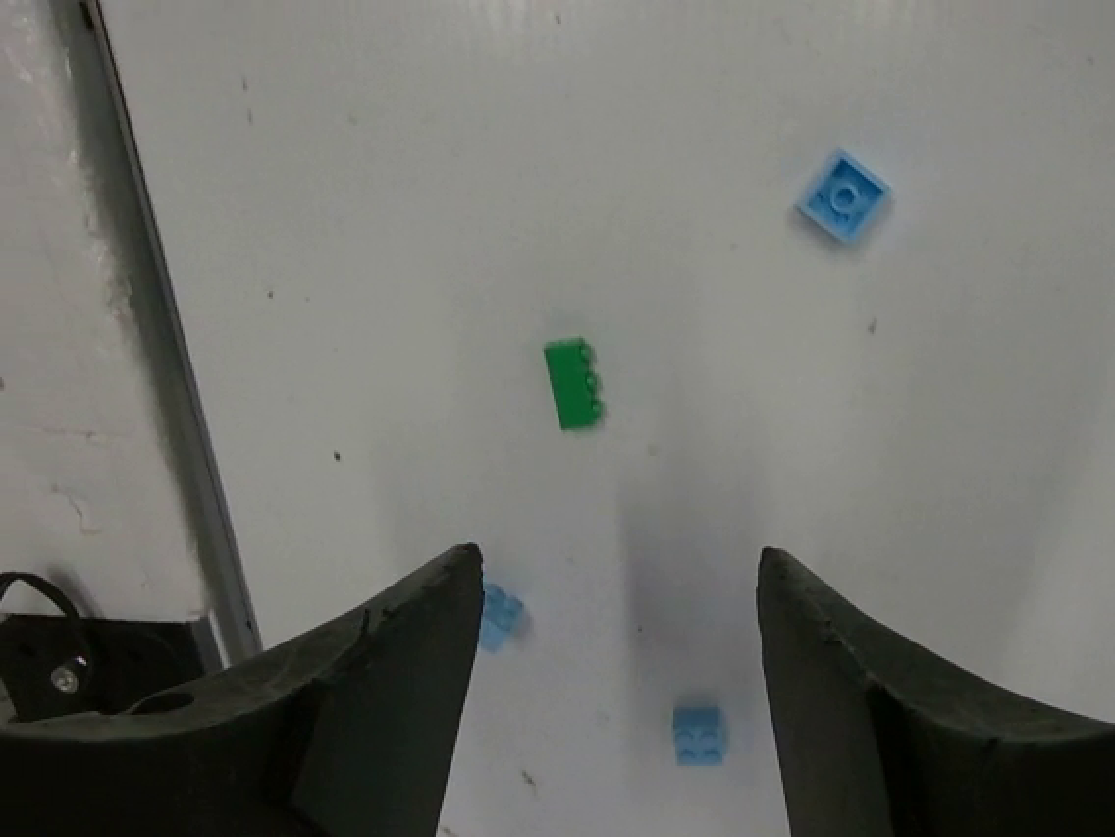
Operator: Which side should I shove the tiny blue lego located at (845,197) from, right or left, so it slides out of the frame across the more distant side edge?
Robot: right
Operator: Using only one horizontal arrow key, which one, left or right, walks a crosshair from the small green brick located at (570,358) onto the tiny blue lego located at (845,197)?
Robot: right
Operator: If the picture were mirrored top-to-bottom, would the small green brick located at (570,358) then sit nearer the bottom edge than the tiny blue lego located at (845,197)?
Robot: no
